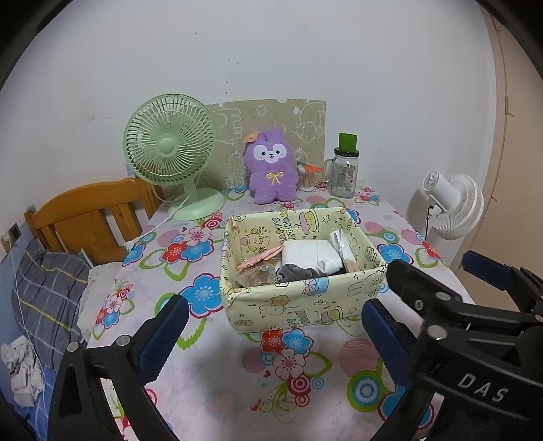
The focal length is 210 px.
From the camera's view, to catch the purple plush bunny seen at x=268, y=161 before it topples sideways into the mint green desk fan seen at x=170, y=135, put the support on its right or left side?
left
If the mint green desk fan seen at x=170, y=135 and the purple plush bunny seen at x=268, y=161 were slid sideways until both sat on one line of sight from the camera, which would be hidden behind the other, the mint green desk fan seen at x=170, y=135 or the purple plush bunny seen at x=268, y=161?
the purple plush bunny
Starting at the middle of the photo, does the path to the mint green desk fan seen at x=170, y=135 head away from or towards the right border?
away from
